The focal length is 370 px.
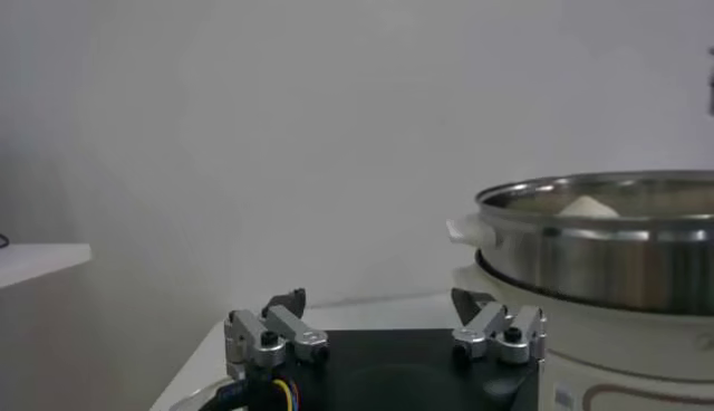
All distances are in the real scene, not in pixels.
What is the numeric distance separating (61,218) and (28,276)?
14.21 inches

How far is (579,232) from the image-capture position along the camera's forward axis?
0.912 feet

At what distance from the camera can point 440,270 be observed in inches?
27.38

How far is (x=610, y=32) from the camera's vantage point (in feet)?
2.039

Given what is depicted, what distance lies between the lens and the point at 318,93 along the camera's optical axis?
636 mm

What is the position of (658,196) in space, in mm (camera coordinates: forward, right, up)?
(445, 368, 19)

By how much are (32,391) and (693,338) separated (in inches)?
41.13

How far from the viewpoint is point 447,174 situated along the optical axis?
0.663 meters

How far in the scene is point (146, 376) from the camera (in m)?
0.732

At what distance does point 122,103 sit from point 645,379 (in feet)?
2.581

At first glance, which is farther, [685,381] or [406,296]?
[406,296]

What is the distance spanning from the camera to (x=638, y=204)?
1.484 feet

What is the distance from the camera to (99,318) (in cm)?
70.9

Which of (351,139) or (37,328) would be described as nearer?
(351,139)

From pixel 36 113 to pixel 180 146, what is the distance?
253 mm

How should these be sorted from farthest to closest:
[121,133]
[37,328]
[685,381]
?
[37,328]
[121,133]
[685,381]

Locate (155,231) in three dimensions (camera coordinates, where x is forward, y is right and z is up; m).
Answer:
(0.677, -0.373, -0.037)

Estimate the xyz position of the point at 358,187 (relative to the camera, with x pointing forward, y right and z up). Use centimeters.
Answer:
(66.6, 0.3, 4.4)

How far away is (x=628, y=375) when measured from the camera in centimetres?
27.9

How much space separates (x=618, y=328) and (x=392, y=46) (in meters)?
0.525

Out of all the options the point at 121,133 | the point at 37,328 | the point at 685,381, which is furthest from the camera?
the point at 37,328

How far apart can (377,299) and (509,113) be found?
16.26 inches

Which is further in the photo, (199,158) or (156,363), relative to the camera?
(156,363)
